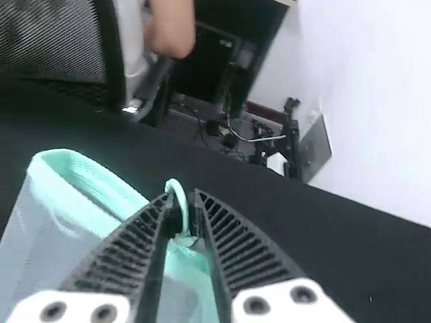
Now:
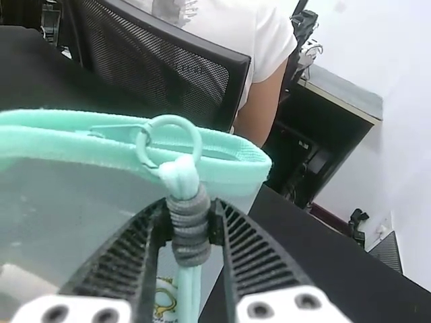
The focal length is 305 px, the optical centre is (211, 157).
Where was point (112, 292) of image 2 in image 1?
on the gripper
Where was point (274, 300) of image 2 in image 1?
on the gripper
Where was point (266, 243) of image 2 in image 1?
on the gripper
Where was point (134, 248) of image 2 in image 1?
on the gripper
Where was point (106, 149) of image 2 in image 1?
out of view
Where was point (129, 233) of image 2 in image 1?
on the gripper
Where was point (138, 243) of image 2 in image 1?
on the gripper
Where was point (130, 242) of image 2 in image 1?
on the gripper
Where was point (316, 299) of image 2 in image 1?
on the gripper
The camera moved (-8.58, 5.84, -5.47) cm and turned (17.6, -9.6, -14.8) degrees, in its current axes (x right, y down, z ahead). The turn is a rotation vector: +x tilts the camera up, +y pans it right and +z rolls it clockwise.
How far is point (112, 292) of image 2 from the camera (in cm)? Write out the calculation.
Match in image 1: it moves with the camera, so can't triangulate
Depth ≈ 7.9 cm
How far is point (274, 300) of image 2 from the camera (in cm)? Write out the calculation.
Match in image 1: it moves with the camera, so can't triangulate
Depth ≈ 7.5 cm
